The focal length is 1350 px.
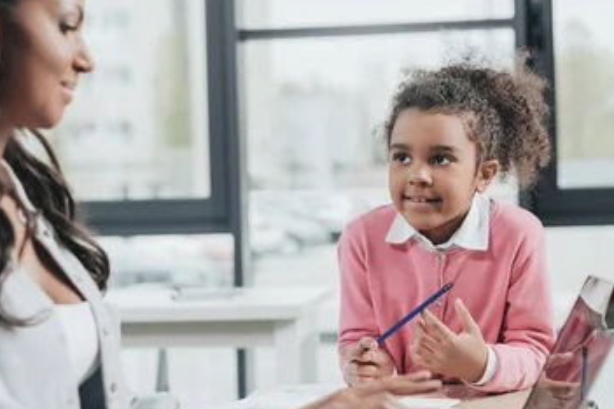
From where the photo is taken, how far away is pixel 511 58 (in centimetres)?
394

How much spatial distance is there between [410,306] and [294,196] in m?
2.31

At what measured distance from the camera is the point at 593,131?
4366 millimetres

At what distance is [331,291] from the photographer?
4128 millimetres

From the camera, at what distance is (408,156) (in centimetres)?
224

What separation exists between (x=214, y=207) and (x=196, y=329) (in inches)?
38.9

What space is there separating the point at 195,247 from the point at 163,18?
77 cm

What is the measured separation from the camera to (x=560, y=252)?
435 cm

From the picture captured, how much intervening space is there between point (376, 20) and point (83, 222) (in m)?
3.00

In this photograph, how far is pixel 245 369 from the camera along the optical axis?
175 inches

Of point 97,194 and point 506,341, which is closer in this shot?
point 506,341

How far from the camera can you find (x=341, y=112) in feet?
14.7

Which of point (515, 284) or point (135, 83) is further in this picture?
point (135, 83)

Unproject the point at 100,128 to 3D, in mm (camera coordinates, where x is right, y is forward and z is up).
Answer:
(-703, 4590, 259)

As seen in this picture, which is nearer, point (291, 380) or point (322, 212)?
point (291, 380)

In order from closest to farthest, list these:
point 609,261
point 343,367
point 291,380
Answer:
point 343,367
point 291,380
point 609,261

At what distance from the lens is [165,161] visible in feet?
14.9

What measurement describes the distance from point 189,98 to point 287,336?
1.25 metres

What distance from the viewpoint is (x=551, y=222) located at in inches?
171

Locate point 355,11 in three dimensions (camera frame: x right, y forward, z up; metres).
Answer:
(0.16, 4.46, 0.63)

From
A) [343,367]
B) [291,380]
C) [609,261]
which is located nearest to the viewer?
[343,367]

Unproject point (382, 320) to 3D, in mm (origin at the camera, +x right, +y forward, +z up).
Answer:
(124, 2240, -192)

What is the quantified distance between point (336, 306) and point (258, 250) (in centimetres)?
33
